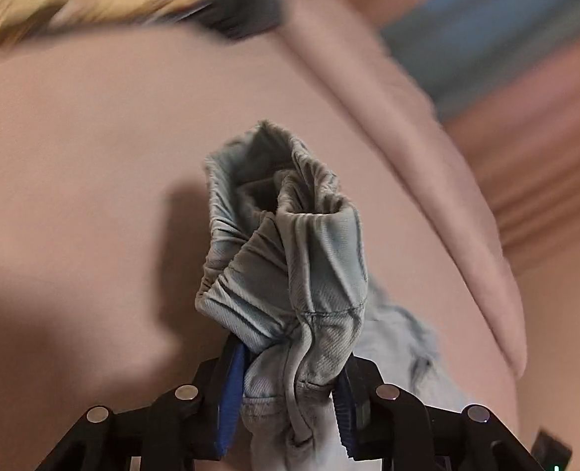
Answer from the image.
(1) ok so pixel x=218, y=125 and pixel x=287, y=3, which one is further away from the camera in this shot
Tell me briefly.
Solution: Pixel x=287, y=3, I'd say.
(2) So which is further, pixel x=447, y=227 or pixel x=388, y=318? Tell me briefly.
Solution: I'd go with pixel x=447, y=227.
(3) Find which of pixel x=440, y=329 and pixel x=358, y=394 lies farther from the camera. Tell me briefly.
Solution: I think pixel x=440, y=329.
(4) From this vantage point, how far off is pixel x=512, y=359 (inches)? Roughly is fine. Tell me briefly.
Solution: Its depth is about 28 inches.
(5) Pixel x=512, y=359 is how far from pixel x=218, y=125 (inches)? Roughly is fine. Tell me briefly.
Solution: My estimate is 39 inches.
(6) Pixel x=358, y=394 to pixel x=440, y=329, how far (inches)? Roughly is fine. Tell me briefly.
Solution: roughly 15 inches
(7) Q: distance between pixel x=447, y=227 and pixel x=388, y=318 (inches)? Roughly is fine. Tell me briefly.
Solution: About 16 inches.
